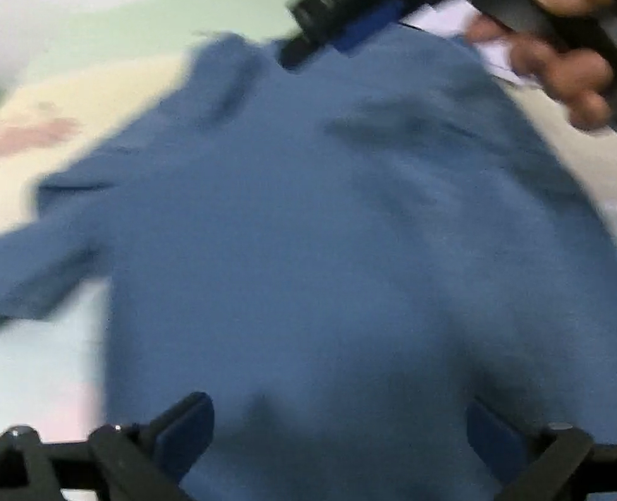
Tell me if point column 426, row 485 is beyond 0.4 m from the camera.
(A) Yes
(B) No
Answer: B
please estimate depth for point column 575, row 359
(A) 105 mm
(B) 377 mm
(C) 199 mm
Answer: C
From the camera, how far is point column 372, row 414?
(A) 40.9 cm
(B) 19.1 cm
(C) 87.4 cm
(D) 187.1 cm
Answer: B
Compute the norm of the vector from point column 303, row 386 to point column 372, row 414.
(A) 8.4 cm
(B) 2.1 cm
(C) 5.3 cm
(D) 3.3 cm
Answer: D
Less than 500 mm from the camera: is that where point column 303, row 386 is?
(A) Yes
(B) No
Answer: A
